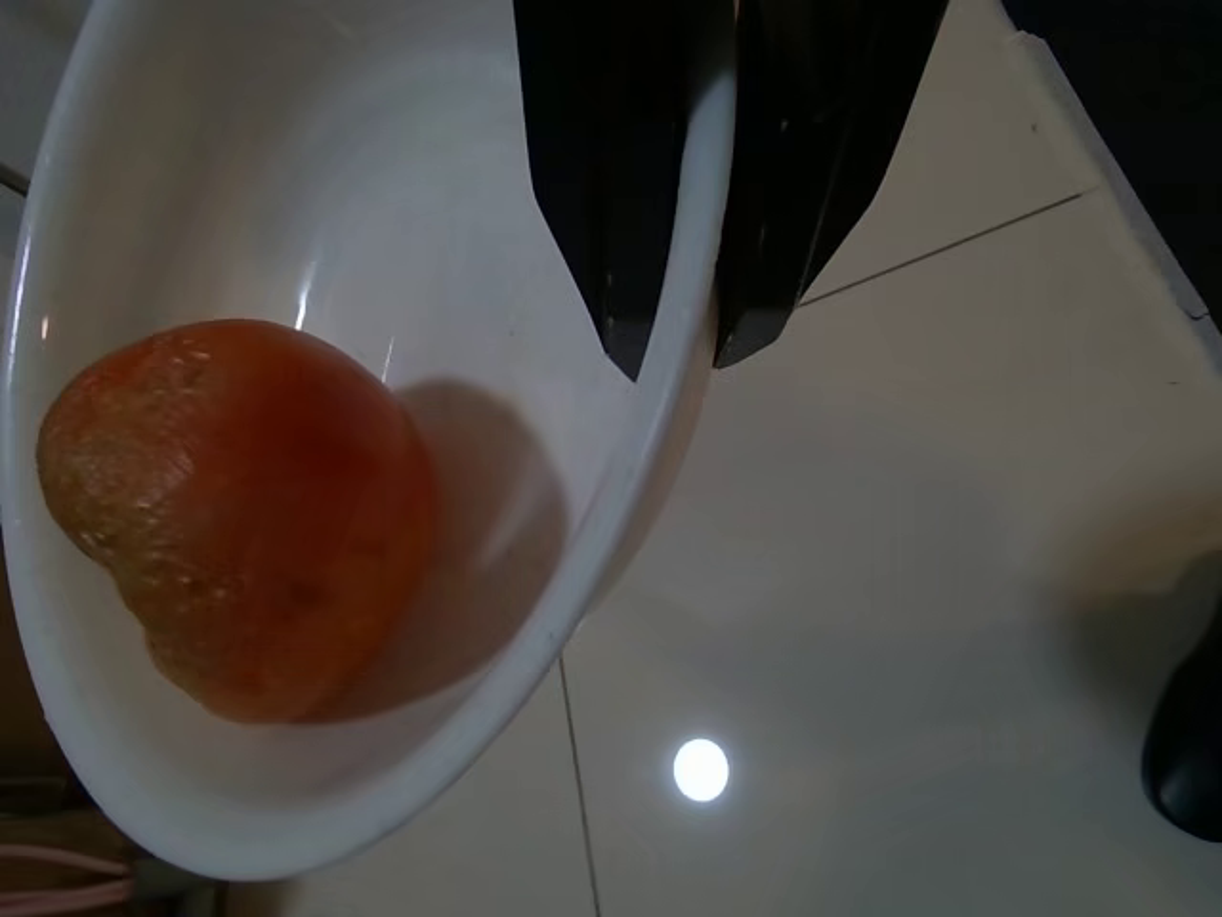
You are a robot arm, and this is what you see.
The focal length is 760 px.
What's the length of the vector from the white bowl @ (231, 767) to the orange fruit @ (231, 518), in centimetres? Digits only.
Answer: 4.2
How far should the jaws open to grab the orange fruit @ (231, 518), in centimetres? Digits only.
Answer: 5.0
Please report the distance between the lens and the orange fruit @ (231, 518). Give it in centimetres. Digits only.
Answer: 10.9
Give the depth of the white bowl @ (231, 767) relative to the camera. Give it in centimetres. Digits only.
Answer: 11.9
